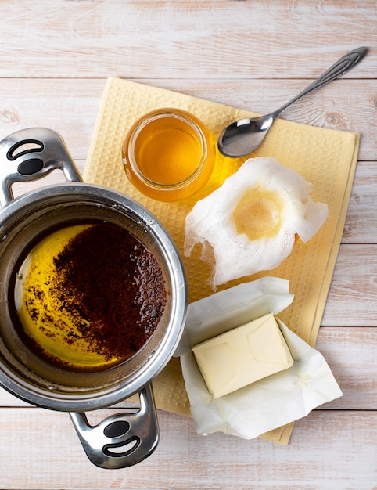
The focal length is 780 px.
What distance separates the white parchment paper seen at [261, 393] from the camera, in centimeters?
84.3
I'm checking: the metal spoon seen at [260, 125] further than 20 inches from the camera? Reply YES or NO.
YES.
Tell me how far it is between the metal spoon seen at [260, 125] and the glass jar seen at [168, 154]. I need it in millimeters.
107
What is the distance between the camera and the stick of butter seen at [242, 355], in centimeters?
82.6
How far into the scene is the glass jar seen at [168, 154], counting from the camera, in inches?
33.1
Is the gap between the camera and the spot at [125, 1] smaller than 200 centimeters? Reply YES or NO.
YES.
